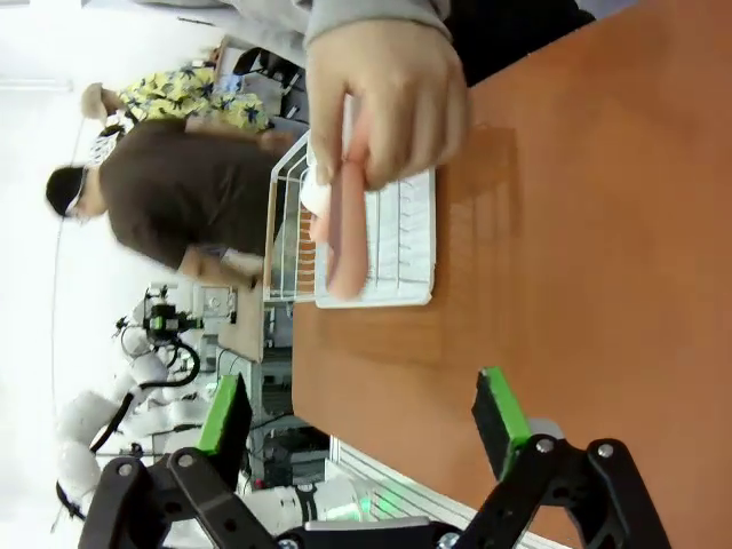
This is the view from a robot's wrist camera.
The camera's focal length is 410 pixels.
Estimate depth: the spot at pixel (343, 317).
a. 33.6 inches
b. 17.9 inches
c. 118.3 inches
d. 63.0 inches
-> a.
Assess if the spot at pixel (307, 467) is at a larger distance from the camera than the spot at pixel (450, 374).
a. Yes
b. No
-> a.
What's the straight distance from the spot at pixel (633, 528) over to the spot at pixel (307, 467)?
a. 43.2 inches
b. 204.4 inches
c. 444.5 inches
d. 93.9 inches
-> d.
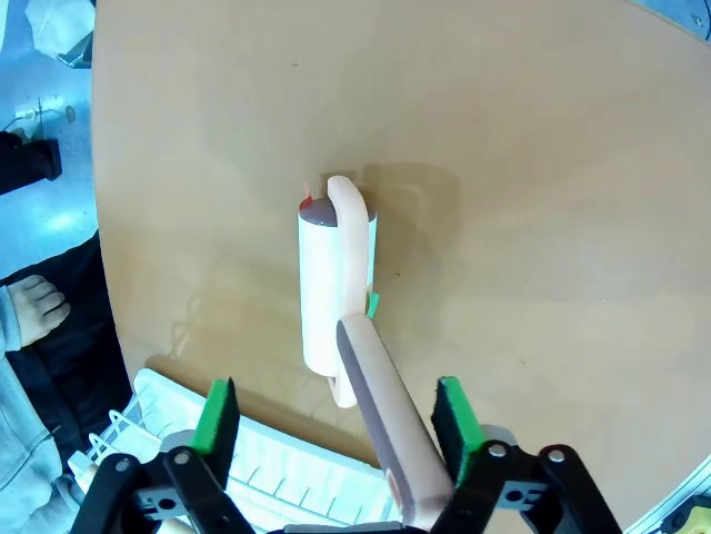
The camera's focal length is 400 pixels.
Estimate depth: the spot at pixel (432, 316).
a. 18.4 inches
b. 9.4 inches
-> b.
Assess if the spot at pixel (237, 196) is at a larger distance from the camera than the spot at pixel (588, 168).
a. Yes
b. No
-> a.
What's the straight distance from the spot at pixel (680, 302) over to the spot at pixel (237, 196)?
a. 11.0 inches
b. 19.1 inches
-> a.
